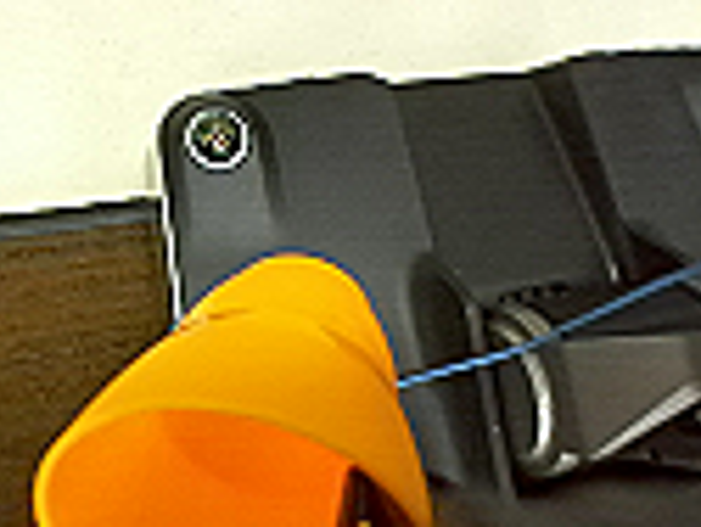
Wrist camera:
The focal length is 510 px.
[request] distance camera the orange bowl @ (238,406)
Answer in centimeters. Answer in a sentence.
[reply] In camera coordinates, the orange bowl @ (238,406) has a depth of 8.5 cm.
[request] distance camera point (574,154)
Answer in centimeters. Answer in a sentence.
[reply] Looking through the camera, point (574,154) is about 54.0 cm away.
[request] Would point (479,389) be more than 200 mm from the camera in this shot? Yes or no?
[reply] yes
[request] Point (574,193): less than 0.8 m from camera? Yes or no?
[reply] yes
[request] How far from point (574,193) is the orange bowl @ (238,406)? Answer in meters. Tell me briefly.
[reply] Straight-line distance, the orange bowl @ (238,406) to point (574,193): 0.524 m.
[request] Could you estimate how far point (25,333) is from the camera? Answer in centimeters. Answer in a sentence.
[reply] Seen from the camera, point (25,333) lies at a depth of 62.0 cm.
